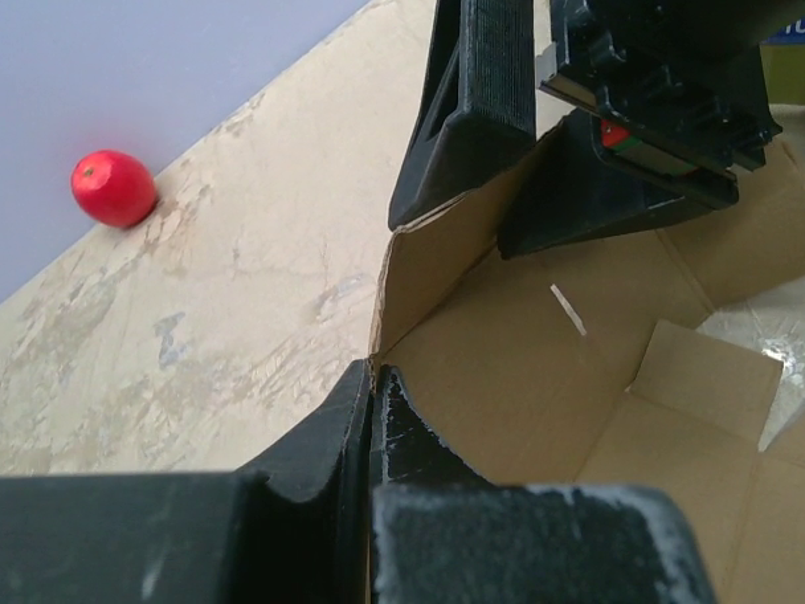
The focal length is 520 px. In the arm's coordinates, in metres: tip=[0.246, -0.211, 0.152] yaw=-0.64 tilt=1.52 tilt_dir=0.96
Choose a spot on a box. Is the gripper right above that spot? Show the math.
Box: at (558, 366)
Where the gripper would land: (506, 505)
Offset right in the picture: about 0.040 m
Offset up in the picture: about 0.046 m
Picture right, in the arm's axes = (cos(yaw), sin(yaw)) = (cos(-0.64), sin(-0.64)) = (0.802, -0.597)
Picture up, in the arm's axes = (-sin(yaw), cos(yaw)) = (0.597, 0.802)
Move = offset right * picture right + offset up * picture up = 0.040 * (0.802, -0.597) + 0.046 * (0.597, 0.802) = (0.060, 0.013) m
New position = tip + move = (0.246, -0.211) + (0.060, 0.013) = (0.306, -0.198) m
Length of the move = sqrt(0.060^2 + 0.013^2) = 0.061 m
Lined up (within 0.02 m)? 0.061 >= 0.02, so no
